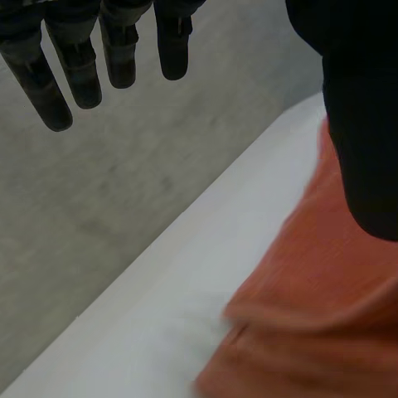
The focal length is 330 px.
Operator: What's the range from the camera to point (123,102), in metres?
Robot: 0.673 metres
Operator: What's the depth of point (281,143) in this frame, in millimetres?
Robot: 657 millimetres
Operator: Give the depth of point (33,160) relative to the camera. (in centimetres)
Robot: 57.0 centimetres
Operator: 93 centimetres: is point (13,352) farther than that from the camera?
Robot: No
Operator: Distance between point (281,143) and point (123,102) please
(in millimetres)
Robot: 335 millimetres
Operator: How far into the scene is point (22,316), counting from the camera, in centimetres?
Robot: 53.3 centimetres
